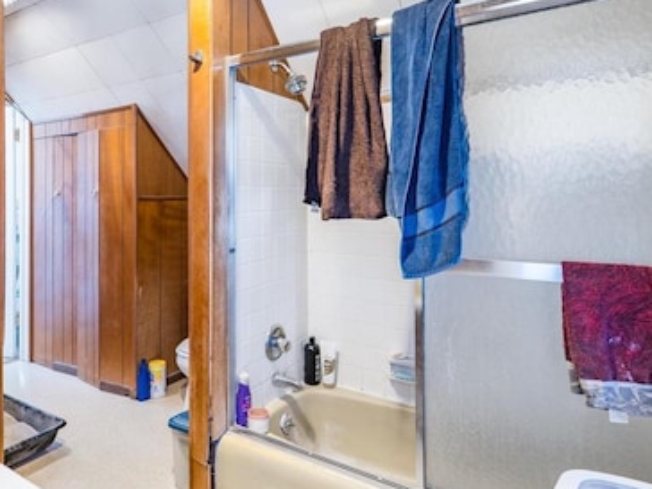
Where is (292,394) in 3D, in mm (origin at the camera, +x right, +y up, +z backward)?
(-178, -716, -2310)

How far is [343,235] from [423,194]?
1.13 meters

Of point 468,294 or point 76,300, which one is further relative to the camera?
point 76,300

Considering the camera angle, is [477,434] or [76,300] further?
[76,300]

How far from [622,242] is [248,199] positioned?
1.25 metres

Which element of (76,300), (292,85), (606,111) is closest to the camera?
(606,111)

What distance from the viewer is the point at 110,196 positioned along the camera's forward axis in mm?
3015

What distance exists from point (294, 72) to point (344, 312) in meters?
1.21

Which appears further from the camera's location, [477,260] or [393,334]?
[393,334]

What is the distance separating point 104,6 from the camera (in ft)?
7.15

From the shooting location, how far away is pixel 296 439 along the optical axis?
2.24 metres

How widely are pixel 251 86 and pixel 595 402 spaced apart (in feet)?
5.13

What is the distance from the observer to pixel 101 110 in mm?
2984

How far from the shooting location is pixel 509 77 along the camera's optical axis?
149 centimetres

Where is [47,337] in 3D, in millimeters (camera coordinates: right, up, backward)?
(-2176, -731, -3405)

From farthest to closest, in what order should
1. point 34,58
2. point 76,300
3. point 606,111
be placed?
1. point 76,300
2. point 34,58
3. point 606,111

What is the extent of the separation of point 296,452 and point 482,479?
60 centimetres

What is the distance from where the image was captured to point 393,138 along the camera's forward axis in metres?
1.42

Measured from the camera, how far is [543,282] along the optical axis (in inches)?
58.6

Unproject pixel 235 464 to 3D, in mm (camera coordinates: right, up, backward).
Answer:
(-359, -843, -1819)

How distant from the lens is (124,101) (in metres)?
2.85

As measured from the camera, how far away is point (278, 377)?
2.27m

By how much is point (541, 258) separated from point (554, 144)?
32 centimetres
